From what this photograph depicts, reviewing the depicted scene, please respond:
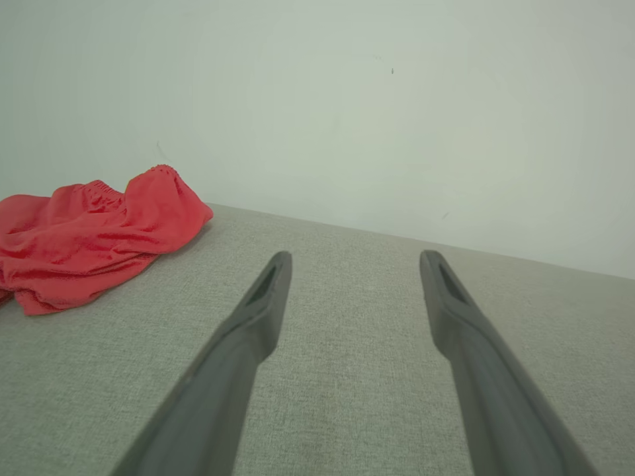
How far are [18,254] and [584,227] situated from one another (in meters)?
0.94

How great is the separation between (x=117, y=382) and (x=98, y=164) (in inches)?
24.18

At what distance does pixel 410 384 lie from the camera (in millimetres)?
235

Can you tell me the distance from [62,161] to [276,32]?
503mm

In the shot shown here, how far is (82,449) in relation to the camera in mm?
179

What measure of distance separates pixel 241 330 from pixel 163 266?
0.29 meters

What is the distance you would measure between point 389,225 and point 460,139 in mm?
223

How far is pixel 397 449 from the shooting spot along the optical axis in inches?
7.62

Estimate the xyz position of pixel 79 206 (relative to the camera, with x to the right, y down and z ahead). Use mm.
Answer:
(-273, -36, 390)

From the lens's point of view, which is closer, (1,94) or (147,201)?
(147,201)

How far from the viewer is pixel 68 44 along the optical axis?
601mm

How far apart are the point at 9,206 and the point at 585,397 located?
0.58 meters

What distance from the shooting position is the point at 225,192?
0.69 metres

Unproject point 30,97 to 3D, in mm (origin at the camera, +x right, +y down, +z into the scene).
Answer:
(-544, -267, 642)

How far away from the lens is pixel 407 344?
0.27 meters

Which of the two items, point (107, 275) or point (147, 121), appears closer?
point (107, 275)

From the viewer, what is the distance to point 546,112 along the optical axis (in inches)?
22.70

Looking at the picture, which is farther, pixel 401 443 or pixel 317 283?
pixel 317 283

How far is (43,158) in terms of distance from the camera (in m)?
0.69

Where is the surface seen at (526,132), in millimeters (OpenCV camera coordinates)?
(416, -212, 593)

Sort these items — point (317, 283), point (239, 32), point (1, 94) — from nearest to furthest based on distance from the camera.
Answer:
point (317, 283), point (239, 32), point (1, 94)

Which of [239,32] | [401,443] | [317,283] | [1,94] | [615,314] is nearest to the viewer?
[401,443]

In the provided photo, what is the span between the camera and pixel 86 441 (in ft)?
0.60
